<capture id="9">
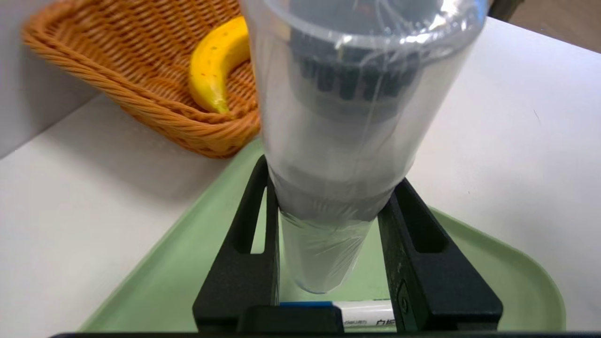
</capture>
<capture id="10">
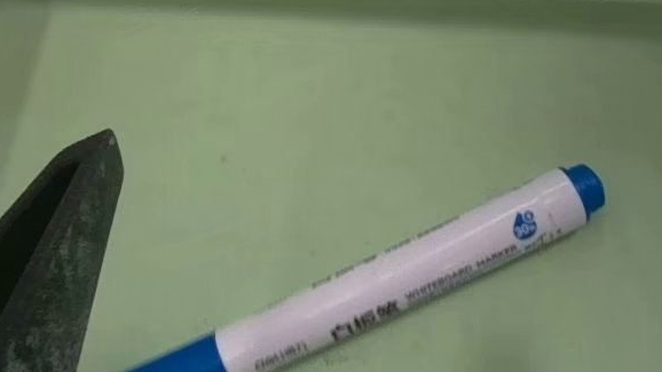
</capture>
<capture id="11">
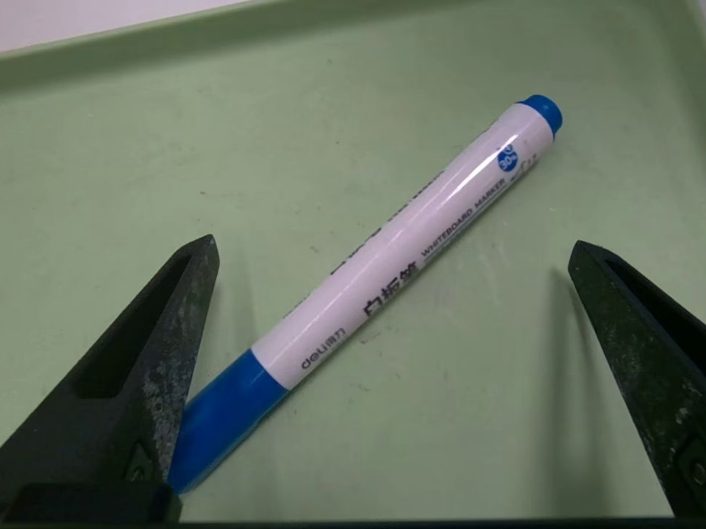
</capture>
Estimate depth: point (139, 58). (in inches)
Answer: Its depth is about 6.3 inches.
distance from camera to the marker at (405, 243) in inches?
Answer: It's 4.8 inches away.
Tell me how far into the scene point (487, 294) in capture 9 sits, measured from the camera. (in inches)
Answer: The camera is 3.0 inches from point (487, 294) in capture 9.
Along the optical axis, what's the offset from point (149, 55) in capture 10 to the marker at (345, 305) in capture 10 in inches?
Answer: Approximately -2.0 inches.
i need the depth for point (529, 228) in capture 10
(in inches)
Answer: About 7.3 inches.
